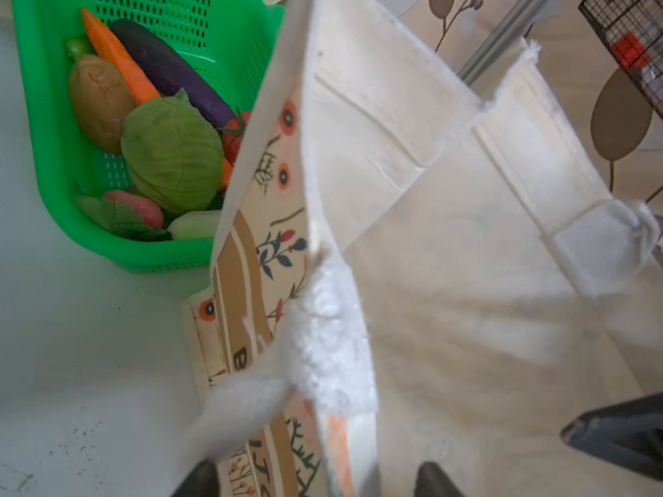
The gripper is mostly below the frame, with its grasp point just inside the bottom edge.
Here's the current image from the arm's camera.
how far to the green cabbage seen at (172,152) from the fingertips
Answer:
28.6 cm.
